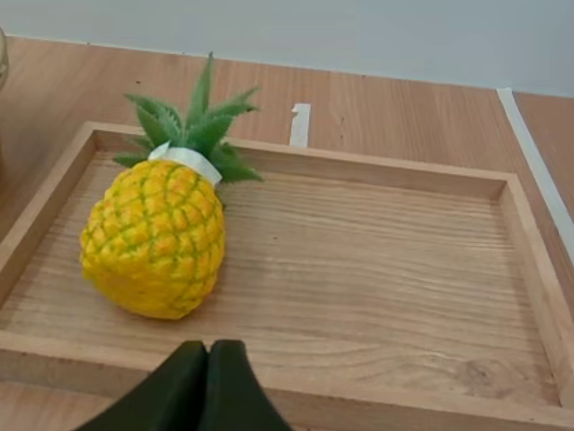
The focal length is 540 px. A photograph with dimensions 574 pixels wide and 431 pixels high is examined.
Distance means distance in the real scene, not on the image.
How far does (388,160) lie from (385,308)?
101mm

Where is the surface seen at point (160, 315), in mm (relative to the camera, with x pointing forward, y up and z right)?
(222, -42, -53)

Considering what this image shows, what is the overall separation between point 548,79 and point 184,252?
0.369 m

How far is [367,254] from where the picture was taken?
0.923 feet

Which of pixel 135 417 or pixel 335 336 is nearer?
pixel 135 417

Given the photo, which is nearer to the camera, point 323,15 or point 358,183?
point 358,183

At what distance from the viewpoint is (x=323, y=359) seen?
0.231m

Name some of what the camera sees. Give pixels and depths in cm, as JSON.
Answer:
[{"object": "pineapple", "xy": [156, 235], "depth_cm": 20.2}]

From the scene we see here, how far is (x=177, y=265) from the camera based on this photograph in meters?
0.205

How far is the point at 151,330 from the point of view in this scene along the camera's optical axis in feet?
0.765

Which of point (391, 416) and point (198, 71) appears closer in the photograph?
point (391, 416)

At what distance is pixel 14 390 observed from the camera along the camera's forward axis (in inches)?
8.49

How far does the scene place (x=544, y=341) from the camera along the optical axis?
0.246 metres

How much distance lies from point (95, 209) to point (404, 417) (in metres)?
0.148

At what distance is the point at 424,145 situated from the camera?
37.8 cm

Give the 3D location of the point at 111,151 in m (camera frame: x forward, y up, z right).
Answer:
(0.324, 0.039, -0.108)

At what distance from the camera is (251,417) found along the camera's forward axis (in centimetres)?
8.0

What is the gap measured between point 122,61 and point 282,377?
325 mm
